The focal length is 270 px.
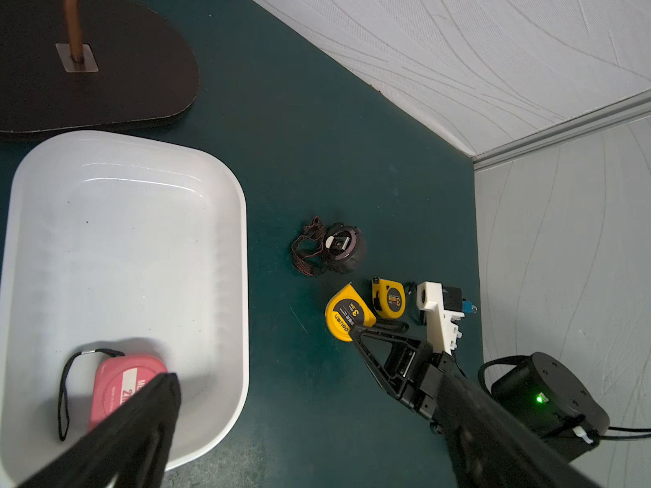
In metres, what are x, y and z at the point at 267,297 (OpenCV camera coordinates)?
(-0.072, 0.060, 0.332)

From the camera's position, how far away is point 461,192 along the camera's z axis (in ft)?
2.096

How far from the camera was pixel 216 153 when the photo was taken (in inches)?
12.44

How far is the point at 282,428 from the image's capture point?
324mm

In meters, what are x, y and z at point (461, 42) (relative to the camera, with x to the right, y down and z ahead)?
(0.211, -0.295, 0.433)

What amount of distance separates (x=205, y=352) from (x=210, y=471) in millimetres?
109

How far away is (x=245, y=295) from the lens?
0.844ft

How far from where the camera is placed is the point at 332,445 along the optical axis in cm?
36.0

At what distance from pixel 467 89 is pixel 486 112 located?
0.079 m

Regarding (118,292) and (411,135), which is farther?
(411,135)

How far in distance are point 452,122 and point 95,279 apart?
2.120ft

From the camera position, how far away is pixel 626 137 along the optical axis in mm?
536

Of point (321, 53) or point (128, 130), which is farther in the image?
point (321, 53)

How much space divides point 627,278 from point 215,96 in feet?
2.340

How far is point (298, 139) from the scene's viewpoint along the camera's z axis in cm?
38.9

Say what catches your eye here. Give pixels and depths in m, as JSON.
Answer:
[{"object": "pink tape measure", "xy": [113, 385], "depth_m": 0.222}, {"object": "yellow tape measure", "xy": [346, 315], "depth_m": 0.338}, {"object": "black tape measure", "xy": [343, 249], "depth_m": 0.356}, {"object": "storage box", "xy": [235, 202], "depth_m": 0.273}]

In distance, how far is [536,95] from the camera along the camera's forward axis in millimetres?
518

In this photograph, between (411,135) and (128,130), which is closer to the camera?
(128,130)
